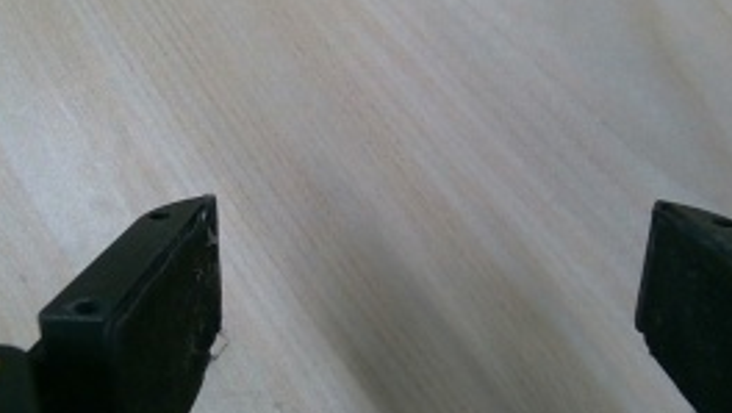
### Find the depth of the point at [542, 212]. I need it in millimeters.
roughly 138 mm

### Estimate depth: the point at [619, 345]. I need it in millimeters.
roughly 133 mm

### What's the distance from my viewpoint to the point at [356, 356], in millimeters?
roughly 137 mm

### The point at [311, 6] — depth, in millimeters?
roughly 148 mm

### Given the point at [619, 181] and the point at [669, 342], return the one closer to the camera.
the point at [669, 342]

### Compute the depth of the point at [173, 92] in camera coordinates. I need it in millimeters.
roughly 148 mm

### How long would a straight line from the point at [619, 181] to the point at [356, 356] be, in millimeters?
roughly 72 mm

